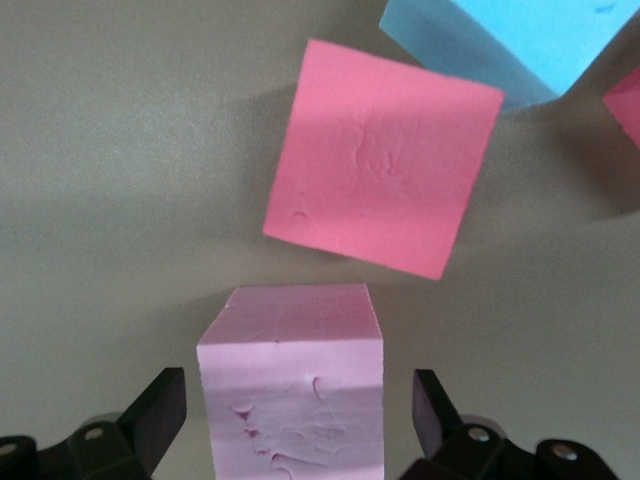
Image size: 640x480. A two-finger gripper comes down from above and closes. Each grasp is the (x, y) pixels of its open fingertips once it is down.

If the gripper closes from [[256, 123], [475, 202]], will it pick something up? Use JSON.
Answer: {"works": true}

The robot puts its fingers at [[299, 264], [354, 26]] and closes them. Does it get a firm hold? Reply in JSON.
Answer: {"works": true}

